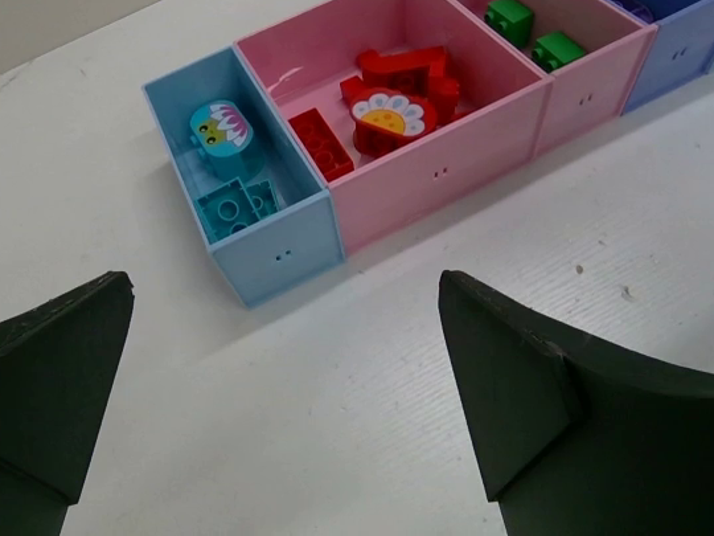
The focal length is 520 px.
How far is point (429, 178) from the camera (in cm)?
32.0
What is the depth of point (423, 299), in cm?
31.7
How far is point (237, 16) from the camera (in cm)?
53.1
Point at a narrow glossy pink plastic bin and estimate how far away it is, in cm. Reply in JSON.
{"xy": [302, 56], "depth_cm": 41.2}
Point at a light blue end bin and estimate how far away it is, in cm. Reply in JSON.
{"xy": [292, 245], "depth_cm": 30.6}
